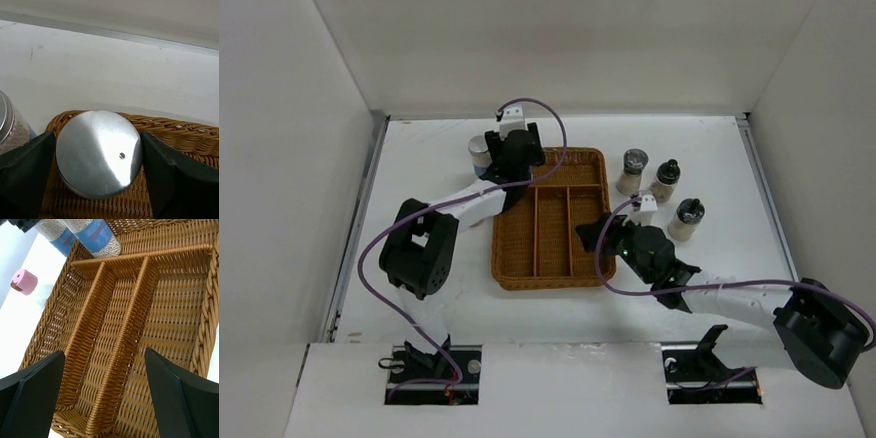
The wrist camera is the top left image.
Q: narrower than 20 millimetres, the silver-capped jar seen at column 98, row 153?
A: No
